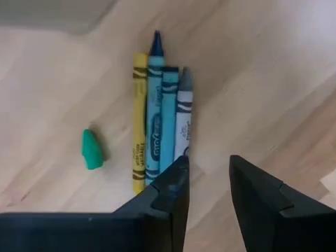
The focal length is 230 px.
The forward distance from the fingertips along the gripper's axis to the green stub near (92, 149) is 24 millimeters.
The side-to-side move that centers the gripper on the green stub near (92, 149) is 68 millimeters left.
